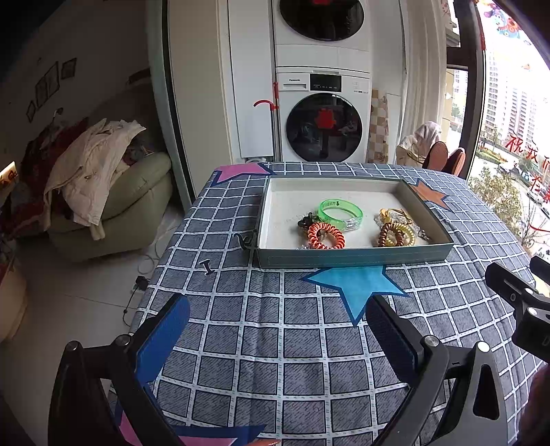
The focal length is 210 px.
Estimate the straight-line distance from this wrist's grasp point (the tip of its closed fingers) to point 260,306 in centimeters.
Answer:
11.2

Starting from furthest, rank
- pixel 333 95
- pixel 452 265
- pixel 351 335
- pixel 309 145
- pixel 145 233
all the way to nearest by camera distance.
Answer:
1. pixel 309 145
2. pixel 333 95
3. pixel 145 233
4. pixel 452 265
5. pixel 351 335

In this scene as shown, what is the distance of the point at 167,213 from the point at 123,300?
0.657 m

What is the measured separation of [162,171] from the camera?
0.952m

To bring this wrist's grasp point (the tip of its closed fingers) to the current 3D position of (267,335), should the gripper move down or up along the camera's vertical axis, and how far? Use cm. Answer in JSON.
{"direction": "down", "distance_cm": 6.8}

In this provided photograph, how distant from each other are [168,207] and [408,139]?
5.045 ft

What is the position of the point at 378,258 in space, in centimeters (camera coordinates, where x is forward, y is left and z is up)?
(25.4, -13.2, -3.2)

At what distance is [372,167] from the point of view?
524mm

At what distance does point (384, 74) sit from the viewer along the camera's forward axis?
1.030 m

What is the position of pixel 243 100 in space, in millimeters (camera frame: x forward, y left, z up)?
(1112, 207, 835)

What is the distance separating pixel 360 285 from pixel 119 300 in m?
1.136

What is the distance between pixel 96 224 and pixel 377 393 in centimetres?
111.2

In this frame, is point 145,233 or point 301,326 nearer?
point 301,326

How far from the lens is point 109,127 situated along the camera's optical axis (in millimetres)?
827

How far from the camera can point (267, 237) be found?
32.0cm

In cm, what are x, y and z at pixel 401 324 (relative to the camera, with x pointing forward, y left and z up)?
(7.4, -5.3, -3.9)

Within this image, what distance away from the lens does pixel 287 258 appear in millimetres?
258

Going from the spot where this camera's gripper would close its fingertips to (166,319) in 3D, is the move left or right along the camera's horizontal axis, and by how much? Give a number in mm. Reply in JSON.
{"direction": "left", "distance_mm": 50}

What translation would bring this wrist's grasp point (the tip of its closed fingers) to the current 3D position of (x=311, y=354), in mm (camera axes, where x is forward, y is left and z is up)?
(51, -33, -82)

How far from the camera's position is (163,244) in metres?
1.159

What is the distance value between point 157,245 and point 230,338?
46.09 inches

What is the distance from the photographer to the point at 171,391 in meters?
0.150

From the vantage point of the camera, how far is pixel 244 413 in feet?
0.452

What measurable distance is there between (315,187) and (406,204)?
0.194 m

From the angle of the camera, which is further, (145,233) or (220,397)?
(145,233)

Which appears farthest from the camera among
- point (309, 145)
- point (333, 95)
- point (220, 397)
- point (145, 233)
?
point (309, 145)

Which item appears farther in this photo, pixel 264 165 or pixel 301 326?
pixel 264 165
